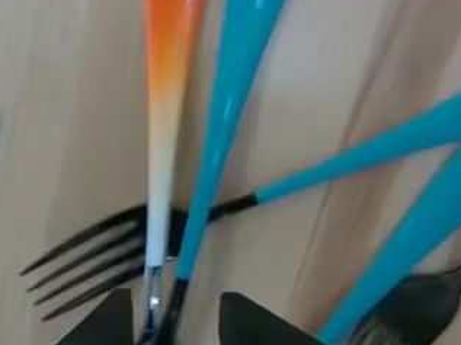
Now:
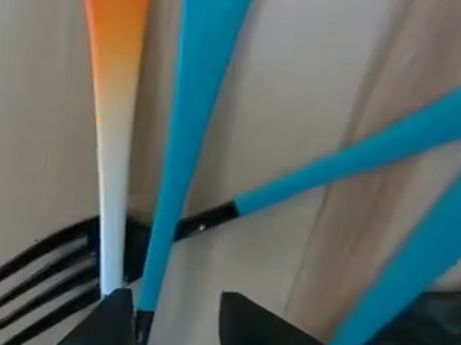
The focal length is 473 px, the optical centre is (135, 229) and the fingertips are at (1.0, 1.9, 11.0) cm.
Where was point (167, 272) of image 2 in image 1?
[200, 250]
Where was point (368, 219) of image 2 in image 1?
[361, 211]
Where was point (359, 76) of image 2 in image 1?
[353, 94]
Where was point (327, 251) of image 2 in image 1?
[329, 237]
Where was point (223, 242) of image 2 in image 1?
[245, 227]
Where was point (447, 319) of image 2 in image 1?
[428, 299]
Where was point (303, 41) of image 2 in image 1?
[309, 66]
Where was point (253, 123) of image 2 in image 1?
[272, 129]
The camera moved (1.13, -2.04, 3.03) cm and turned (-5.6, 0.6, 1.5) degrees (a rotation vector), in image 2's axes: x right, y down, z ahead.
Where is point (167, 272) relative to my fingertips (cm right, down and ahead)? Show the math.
Same point in image 1: (200, 250)
Lens distortion: small
With the camera's turn undone = (200, 250) rotated by (5.6, -0.6, -1.5) degrees = (195, 202)
Shift in y = 202 - 272 = -70 px
Pixels from centre = 202 - 229 = -27 px
Depth = (focal length × move down - pixels from centre × move ahead) / shift = (473 × (-2.04) - (-27) × 3.03) / (-70) = (-964.92 - (-81.81)) / (-70) = -883.11 / (-70) = 12.6 cm
Right of the camera = (x - centre x) × depth / focal length = (167 - 135) × 12.6 / 473 = 0.9 cm
Down from the camera = (y - centre y) × depth / focal length = (272 - 229) × 12.6 / 473 = 1.1 cm
Offset = (right, down, depth) - fingertips = (0.9, 1.1, 12.6) - (1.0, 1.9, 11.0) = (-0.1, -0.8, 1.6) cm
Between the fingers? no
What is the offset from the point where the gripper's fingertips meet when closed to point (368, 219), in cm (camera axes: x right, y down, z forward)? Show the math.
Same point in image 1: (361, 211)
Lens distortion: small
With the camera's turn undone = (361, 211) rotated by (5.6, -0.6, -1.5) degrees = (356, 159)
Shift in y = 159 - 219 = -60 px
Pixels from centre = 159 - 229 = -70 px
Depth = (focal length × move down - pixels from centre × move ahead) / shift = (473 × (-2.04) - (-70) × 3.03) / (-60) = (-964.92 - (-212.1)) / (-60) = -752.82 / (-60) = 12.5 cm
Right of the camera = (x - centre x) × depth / focal length = (368 - 135) × 12.5 / 473 = 6.2 cm
Down from the camera = (y - centre y) × depth / focal length = (219 - 229) × 12.5 / 473 = -0.3 cm
Offset = (right, down, depth) - fingertips = (6.2, -0.3, 12.5) - (1.0, 1.9, 11.0) = (5.2, -2.2, 1.5) cm
Between the fingers? no
